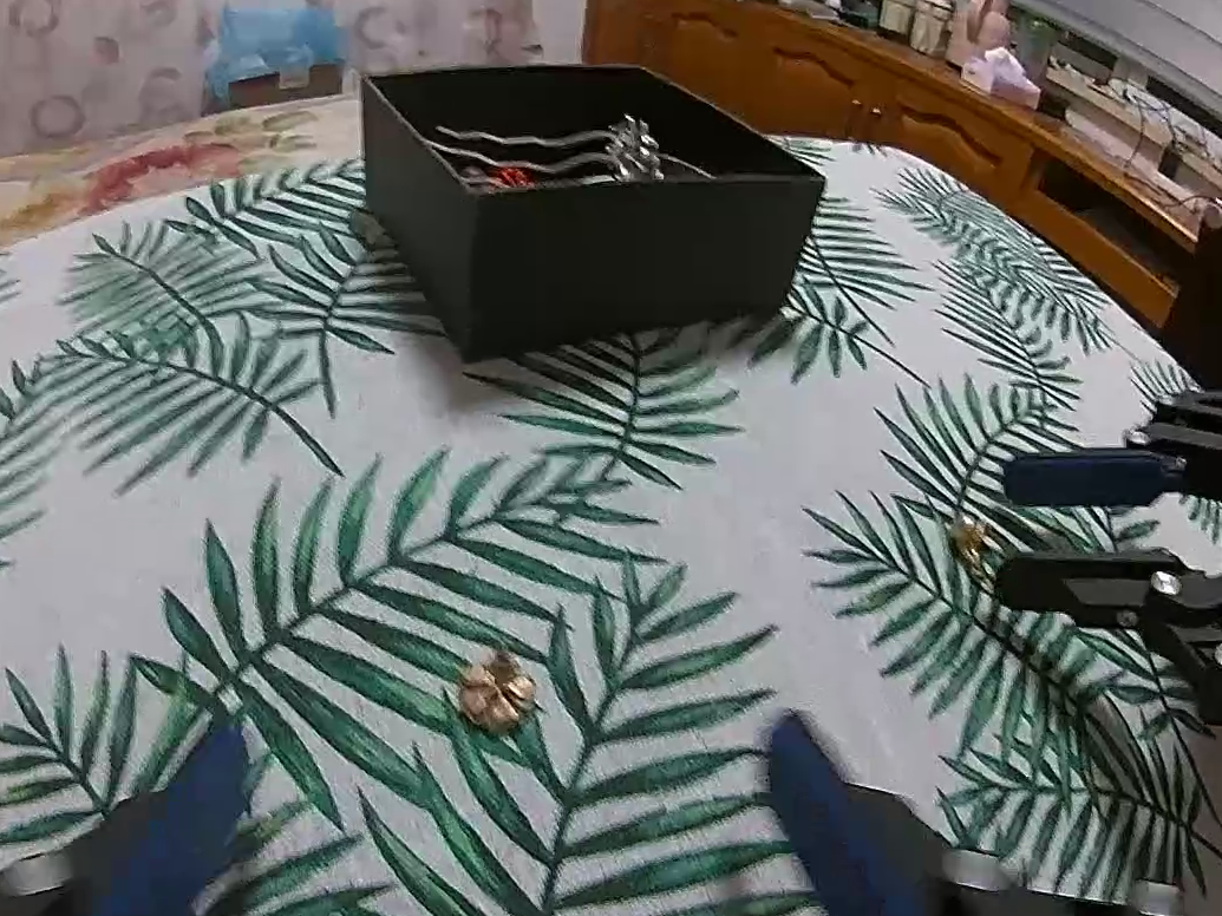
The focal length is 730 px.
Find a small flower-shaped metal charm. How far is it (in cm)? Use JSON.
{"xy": [491, 692], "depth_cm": 14.5}
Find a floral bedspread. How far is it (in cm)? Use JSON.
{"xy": [150, 463], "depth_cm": 18.1}
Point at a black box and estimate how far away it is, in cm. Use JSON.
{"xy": [517, 270], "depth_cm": 19.3}
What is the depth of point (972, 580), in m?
0.174
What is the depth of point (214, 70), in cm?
156.6
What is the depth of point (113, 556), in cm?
16.1
